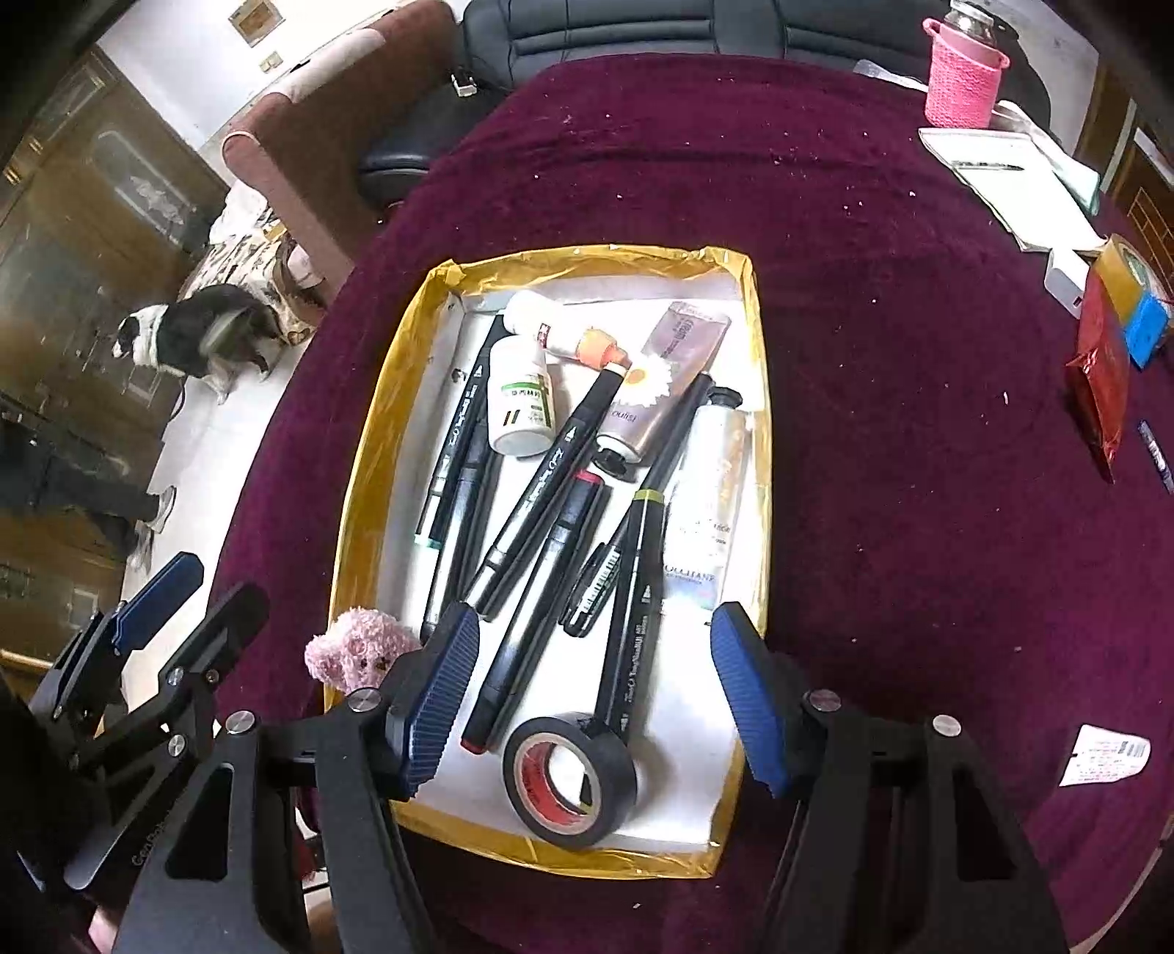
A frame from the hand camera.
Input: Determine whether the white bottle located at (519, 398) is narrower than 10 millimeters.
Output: No
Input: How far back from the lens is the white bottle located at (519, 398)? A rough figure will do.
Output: 20 centimeters
